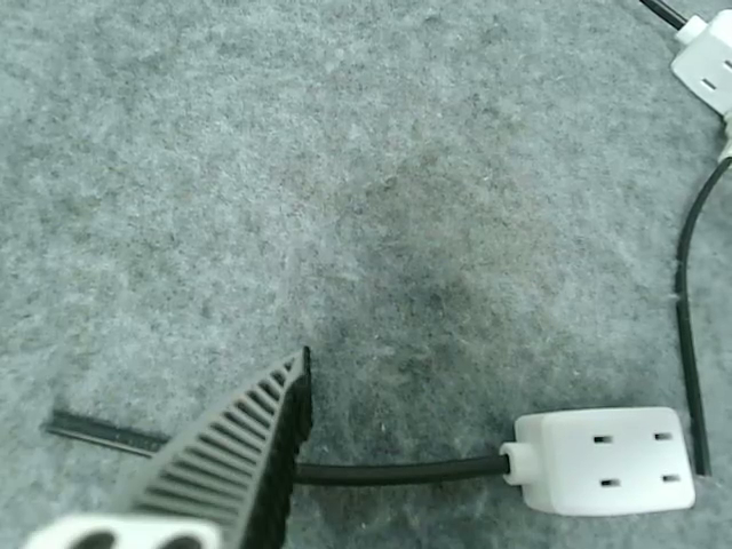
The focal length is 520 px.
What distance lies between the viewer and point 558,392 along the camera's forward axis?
17.5 centimetres

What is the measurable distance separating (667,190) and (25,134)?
0.24 metres

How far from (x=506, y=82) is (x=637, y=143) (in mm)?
63

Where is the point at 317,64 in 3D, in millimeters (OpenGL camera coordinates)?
(-17, 78, -192)

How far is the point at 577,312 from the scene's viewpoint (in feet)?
0.61

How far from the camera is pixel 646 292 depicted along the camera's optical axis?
197mm

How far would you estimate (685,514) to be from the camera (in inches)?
6.78

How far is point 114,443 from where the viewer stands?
0.447ft

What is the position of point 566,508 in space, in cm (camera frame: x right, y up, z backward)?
(5.7, -6.5, -14.5)

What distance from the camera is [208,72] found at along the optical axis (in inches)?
7.07

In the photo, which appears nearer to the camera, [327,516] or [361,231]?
[327,516]

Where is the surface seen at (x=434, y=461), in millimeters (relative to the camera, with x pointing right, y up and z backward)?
(21, -56, -156)

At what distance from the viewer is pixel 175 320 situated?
15.2cm

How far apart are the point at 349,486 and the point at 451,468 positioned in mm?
30

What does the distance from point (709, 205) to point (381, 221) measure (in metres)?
0.15

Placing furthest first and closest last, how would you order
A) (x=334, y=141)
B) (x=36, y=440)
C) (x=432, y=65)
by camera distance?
(x=432, y=65) > (x=334, y=141) > (x=36, y=440)

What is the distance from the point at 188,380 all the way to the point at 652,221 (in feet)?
0.61

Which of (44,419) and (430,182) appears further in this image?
(430,182)

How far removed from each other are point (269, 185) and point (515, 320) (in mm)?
96

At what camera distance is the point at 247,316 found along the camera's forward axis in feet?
0.52

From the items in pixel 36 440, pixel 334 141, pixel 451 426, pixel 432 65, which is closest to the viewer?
pixel 36 440

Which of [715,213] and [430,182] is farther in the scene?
[715,213]

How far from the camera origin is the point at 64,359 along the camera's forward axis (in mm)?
142
